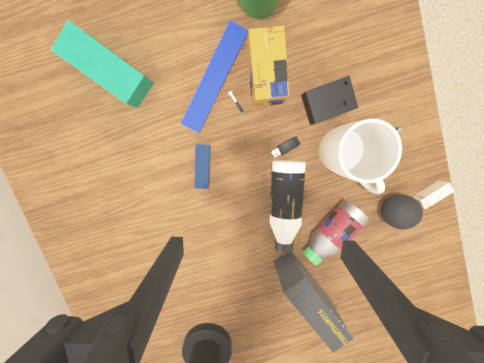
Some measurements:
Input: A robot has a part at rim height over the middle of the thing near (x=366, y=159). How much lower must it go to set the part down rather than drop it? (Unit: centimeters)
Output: 8.2 cm
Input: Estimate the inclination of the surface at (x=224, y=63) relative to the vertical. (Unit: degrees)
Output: 90 degrees
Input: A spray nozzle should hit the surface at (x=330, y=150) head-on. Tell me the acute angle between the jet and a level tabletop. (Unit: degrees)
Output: 1 degree
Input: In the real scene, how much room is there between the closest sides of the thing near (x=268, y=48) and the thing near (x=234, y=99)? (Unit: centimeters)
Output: 1.5 cm
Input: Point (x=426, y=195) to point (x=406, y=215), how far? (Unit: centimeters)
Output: 7.0 cm
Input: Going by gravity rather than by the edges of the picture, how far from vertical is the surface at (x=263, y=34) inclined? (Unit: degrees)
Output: 90 degrees
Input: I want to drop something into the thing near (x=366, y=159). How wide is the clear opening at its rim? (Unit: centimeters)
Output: 7.4 cm
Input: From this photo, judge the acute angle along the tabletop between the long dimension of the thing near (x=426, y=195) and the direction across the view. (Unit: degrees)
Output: 34 degrees
